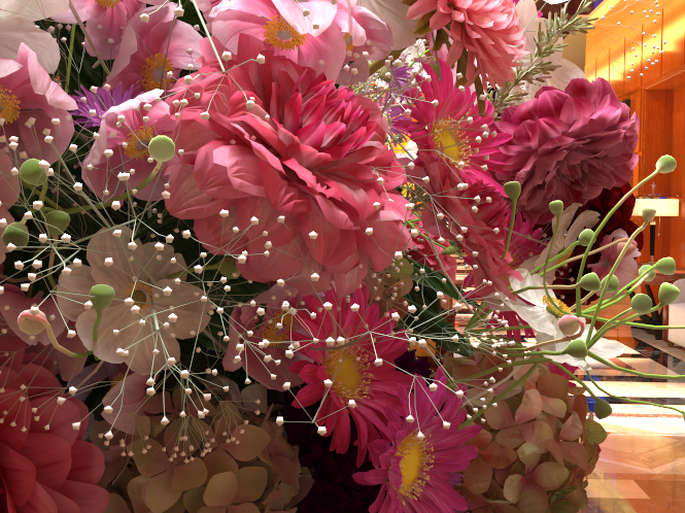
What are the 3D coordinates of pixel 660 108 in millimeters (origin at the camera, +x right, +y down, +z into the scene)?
(3853, -1789, 10938)

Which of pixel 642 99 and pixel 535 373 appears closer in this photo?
pixel 535 373

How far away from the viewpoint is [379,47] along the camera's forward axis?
1.40 ft

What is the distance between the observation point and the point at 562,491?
19.8 inches

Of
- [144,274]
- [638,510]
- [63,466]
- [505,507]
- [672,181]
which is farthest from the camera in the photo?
[672,181]

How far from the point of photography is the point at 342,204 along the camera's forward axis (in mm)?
352

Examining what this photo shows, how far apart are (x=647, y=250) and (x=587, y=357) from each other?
14.9ft

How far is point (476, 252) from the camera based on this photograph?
1.32 ft

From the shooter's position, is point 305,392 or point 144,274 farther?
point 305,392

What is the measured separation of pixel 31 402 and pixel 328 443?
0.16m

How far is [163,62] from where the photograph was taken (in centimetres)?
42

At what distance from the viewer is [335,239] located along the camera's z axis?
341mm

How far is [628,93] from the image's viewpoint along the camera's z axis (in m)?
11.6

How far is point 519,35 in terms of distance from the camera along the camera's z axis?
1.37 feet

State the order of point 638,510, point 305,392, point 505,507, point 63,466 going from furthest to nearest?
point 638,510
point 505,507
point 305,392
point 63,466

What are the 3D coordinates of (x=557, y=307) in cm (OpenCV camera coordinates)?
(10, 2, 44)

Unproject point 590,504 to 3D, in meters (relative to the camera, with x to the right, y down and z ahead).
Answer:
(0.28, 0.28, 1.03)

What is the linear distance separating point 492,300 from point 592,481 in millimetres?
734

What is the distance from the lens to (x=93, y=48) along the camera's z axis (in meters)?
0.43

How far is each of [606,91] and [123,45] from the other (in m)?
0.27

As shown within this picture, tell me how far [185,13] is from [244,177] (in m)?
0.16

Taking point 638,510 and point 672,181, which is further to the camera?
point 672,181

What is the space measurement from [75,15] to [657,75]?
35.3 ft
